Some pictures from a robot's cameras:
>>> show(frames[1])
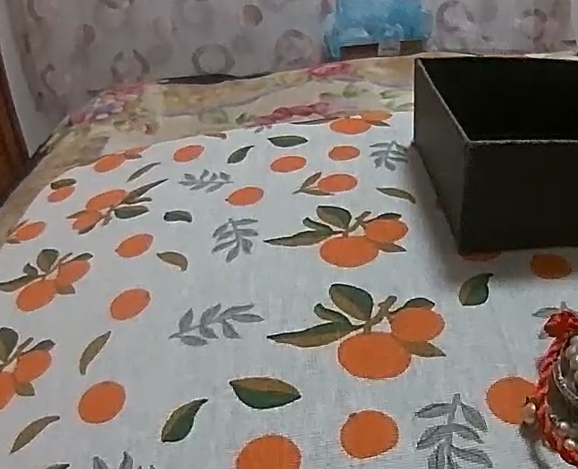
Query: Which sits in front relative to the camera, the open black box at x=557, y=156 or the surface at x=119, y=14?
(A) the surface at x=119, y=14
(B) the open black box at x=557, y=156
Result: B
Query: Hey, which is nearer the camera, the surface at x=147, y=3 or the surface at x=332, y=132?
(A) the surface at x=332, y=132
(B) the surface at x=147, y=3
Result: A
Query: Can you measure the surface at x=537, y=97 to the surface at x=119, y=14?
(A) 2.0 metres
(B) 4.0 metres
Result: A
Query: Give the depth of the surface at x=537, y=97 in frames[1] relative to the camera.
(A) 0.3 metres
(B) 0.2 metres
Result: A
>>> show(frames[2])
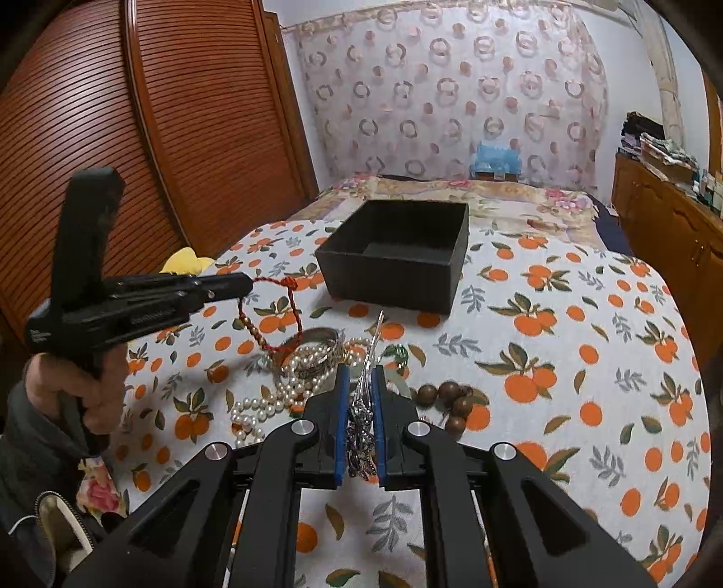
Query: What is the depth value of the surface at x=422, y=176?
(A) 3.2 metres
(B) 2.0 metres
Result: B
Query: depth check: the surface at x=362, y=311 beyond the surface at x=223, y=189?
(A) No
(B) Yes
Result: A
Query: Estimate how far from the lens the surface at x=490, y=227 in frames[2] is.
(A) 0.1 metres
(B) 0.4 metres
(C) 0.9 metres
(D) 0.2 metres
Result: C
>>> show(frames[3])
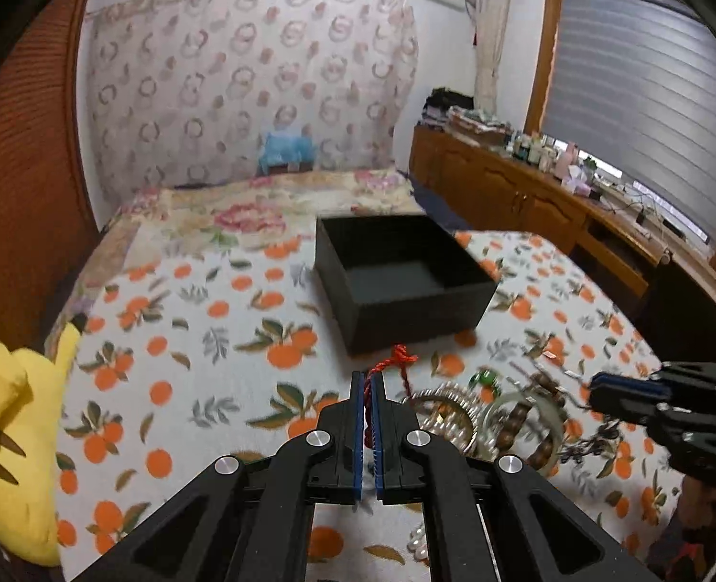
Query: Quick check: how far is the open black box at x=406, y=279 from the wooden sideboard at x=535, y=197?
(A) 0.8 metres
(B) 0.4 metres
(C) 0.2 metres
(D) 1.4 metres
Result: D
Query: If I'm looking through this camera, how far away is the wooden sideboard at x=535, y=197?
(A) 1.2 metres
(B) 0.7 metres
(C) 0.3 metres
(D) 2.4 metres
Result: A
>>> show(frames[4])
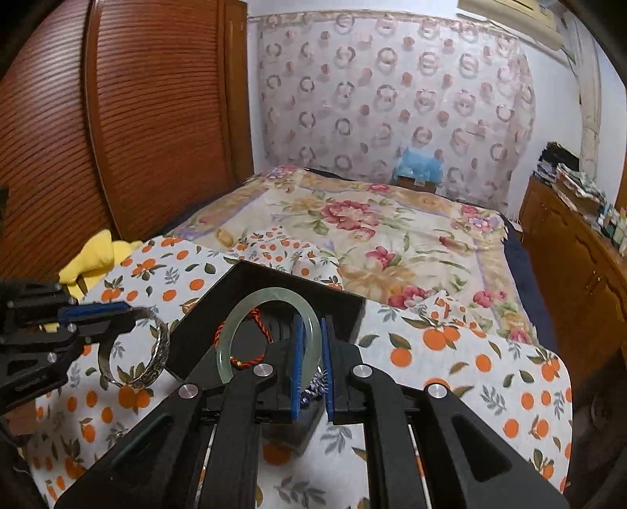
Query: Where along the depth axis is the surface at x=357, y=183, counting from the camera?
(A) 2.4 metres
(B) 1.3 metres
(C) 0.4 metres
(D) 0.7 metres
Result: B
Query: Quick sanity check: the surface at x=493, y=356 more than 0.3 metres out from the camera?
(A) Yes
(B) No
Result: B
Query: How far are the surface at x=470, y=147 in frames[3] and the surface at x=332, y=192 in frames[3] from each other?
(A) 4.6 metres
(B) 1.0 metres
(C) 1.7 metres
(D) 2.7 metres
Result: B
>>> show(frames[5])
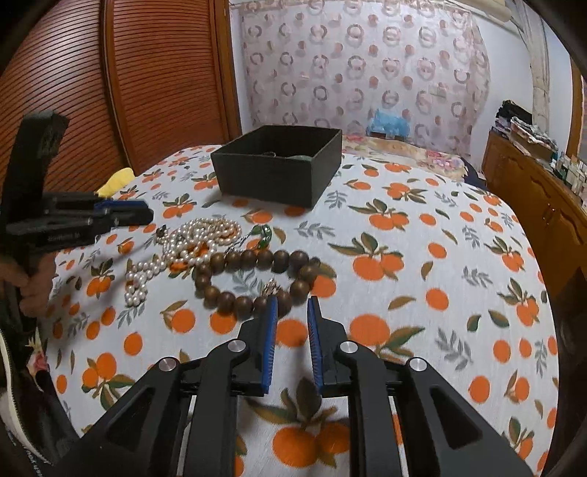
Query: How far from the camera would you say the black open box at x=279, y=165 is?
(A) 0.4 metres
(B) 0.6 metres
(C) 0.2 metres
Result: C
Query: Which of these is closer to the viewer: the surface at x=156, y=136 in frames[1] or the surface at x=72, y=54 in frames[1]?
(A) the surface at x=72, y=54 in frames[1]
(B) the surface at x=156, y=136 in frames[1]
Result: B
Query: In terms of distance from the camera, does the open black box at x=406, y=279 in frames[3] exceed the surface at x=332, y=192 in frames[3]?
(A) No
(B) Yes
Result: A
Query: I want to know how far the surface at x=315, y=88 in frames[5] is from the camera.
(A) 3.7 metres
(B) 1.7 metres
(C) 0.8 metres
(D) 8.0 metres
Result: B
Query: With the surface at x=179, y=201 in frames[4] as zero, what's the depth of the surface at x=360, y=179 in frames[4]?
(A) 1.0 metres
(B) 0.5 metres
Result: A
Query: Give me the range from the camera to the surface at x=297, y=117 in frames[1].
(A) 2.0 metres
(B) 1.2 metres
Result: B
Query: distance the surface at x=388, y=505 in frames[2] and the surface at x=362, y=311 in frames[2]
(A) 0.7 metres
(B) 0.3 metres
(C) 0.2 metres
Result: C
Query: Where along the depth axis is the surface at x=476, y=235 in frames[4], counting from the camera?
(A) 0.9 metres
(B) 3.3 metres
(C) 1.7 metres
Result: A
